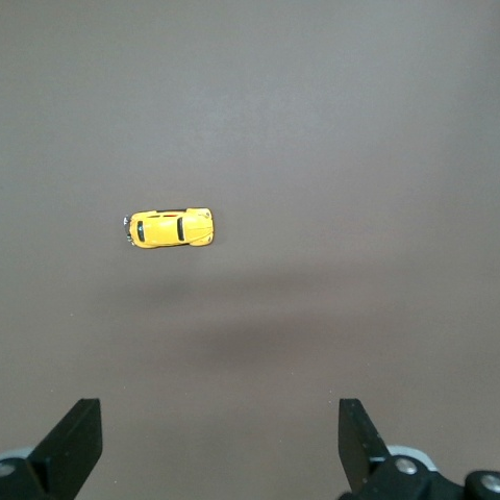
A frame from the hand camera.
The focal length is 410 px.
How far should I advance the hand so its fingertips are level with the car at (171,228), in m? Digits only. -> 0.34
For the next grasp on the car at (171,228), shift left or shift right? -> left
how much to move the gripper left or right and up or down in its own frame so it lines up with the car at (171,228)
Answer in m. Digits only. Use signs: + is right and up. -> [-0.08, 0.06]
